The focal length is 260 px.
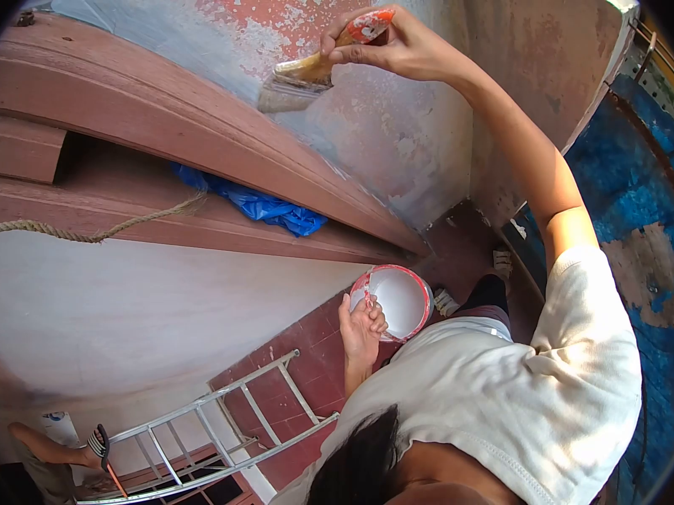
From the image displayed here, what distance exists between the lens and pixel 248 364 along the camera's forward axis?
184.7cm

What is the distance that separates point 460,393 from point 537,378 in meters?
0.07

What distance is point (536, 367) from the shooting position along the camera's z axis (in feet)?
0.48

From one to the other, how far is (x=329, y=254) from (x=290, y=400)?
1.54 metres

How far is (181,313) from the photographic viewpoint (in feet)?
2.07

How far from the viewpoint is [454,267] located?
1312mm

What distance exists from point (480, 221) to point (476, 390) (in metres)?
1.23

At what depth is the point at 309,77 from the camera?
0.23m

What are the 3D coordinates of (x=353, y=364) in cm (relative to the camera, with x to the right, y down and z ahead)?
(2.8, 18.0, 38.8)

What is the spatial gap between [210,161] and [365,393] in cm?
29.6

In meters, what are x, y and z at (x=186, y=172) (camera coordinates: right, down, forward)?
(-0.156, -0.084, 0.227)

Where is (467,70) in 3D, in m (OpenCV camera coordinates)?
(0.113, -0.156, 0.160)

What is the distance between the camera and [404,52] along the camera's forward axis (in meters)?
0.16

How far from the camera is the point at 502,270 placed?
1.09 m

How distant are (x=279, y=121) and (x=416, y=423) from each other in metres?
0.38

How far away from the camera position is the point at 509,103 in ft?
0.56

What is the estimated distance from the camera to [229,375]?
1.99 meters
